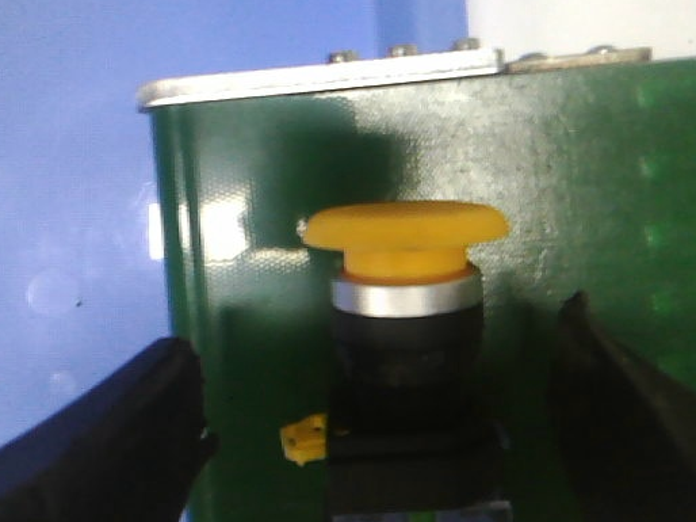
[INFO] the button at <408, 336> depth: 10.8cm.
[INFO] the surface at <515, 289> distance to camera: 13.3cm.
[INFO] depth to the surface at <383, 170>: 12.9cm.
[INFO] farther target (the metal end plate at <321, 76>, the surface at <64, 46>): The surface at <64, 46>.
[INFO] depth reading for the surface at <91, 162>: 20.2cm.
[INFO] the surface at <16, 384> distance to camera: 21.1cm.
